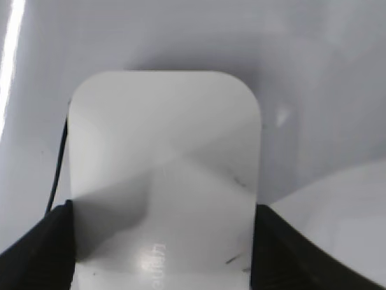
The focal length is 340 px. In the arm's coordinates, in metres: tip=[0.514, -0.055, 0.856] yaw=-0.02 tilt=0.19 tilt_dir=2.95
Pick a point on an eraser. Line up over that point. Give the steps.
Eraser: at (162, 203)
Where the gripper would land: (160, 227)
Gap right in the image ≈ 0.002 m
Gap up in the image ≈ 0.015 m
Image right, in the arm's axes = (cos(yaw), sin(yaw)) = (cos(-0.02), sin(-0.02)) = (1.000, -0.020)
Image up, in the arm's axes = (-sin(yaw), cos(yaw)) = (0.020, 1.000)
Move = gap right * image right + gap up * image up = 0.002 * (1.000, -0.020) + 0.015 * (0.020, 1.000) = (0.002, 0.015) m
Target = tip + move = (0.514, -0.055) + (0.002, 0.015) = (0.516, -0.040) m
Length of the move = sqrt(0.002^2 + 0.015^2) = 0.015 m
Lined up already (within 0.02 m)? 0.015 < 0.02, so yes
